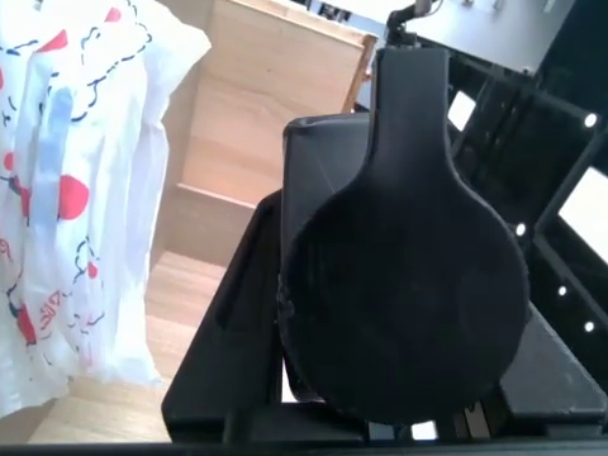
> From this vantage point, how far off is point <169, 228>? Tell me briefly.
Point <169, 228> is at a depth of 76.3cm.
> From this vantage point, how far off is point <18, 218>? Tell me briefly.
Point <18, 218> is at a depth of 26.5cm.
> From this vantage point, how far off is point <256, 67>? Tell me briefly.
Point <256, 67> is at a depth of 67.1cm.
